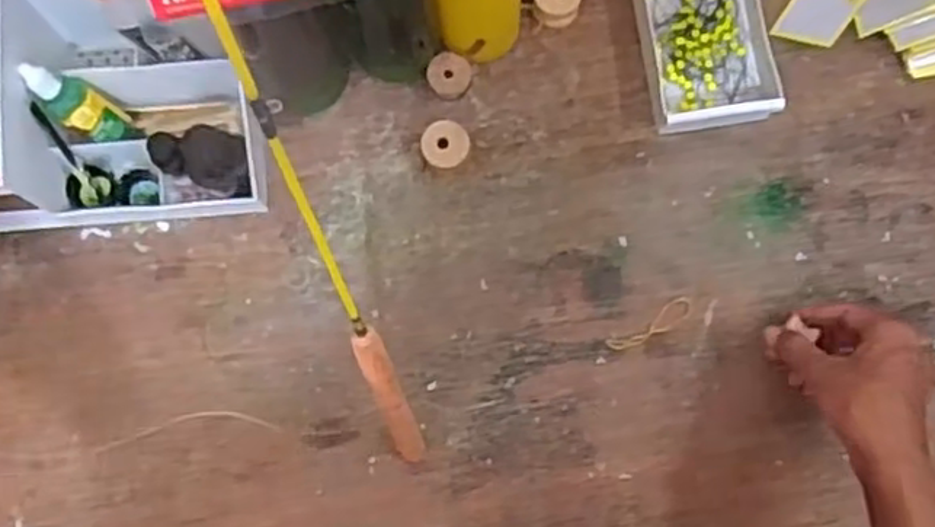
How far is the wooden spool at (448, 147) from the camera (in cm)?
66.1
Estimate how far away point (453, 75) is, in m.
0.653
